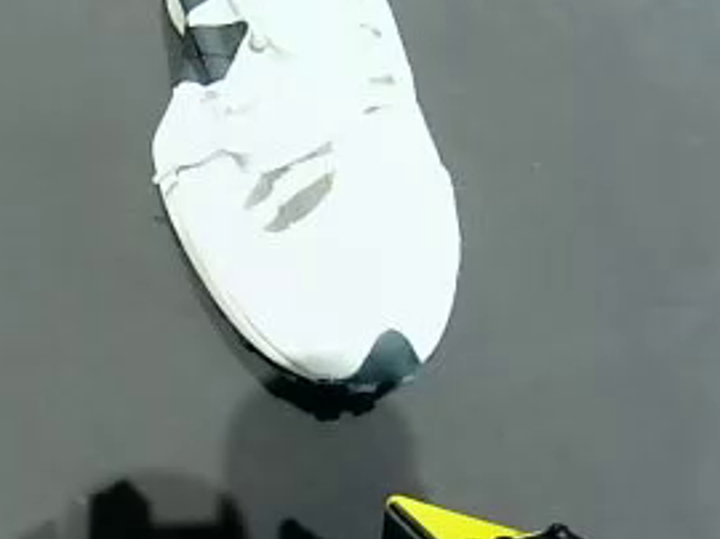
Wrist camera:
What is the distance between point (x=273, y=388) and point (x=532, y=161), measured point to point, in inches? 7.1
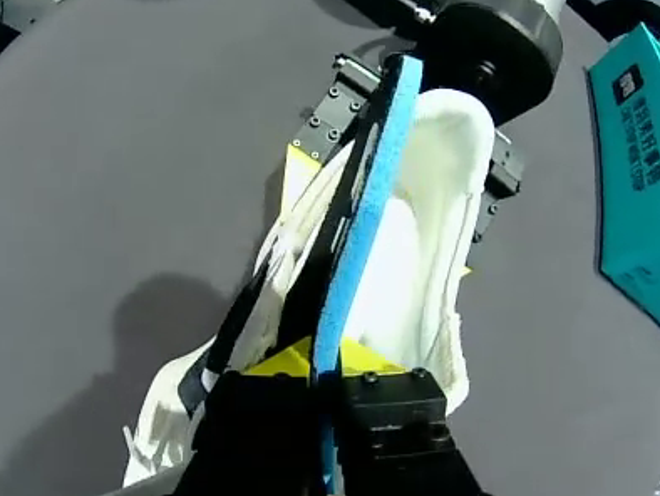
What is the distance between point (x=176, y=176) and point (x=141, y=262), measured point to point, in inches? 2.3
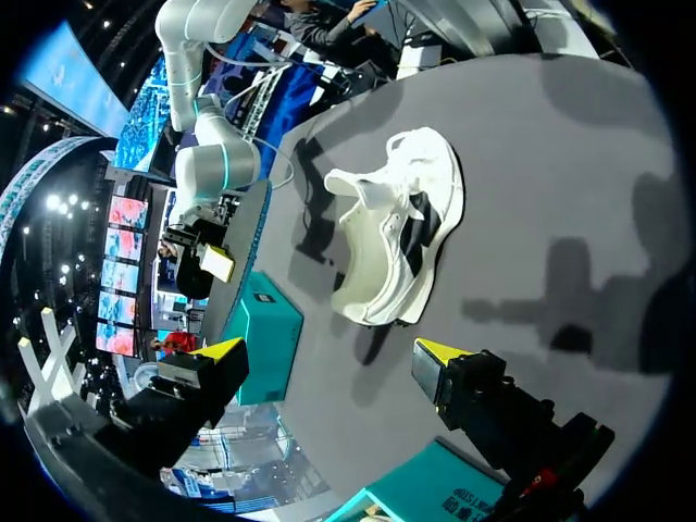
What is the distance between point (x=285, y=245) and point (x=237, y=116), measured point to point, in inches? 104.4
